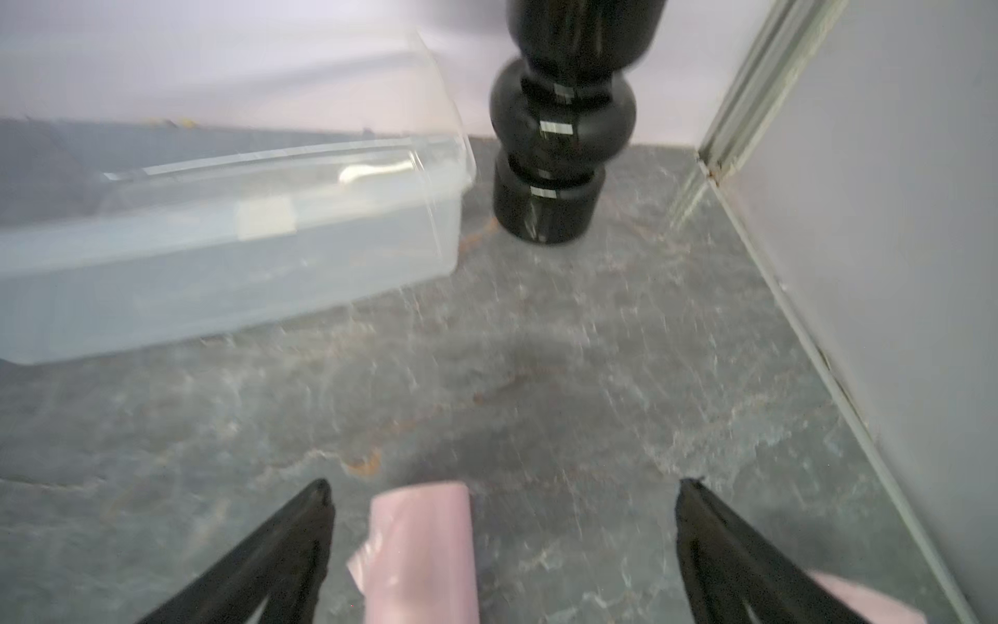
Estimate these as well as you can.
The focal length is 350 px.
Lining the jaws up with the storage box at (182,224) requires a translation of 14.6 cm to the left and 4.8 cm up.
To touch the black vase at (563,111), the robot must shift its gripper 3.8 cm to the right, 9.1 cm up and 18.6 cm forward.
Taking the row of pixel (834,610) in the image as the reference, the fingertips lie above it.
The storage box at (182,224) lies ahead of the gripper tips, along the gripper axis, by 9.4 cm.
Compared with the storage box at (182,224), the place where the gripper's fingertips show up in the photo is lower.
